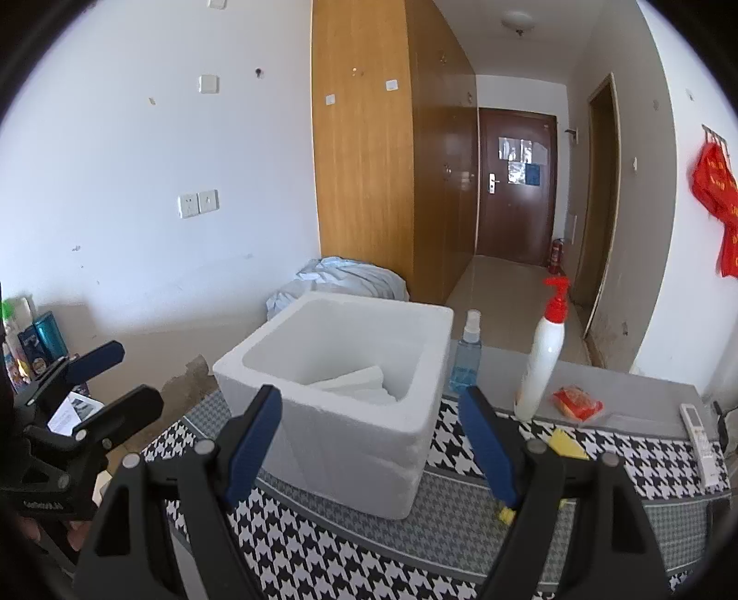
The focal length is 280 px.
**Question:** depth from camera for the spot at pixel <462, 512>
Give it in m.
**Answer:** Estimated at 0.234 m.

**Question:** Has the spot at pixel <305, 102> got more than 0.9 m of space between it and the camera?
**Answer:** yes

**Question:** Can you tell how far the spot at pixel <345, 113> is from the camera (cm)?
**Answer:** Roughly 121.6 cm from the viewpoint.

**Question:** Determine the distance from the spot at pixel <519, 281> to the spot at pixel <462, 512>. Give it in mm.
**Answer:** ~3057 mm

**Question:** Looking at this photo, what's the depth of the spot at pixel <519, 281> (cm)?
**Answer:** The spot at pixel <519, 281> sits about 280.4 cm away.

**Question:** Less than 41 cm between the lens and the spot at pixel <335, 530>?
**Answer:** yes

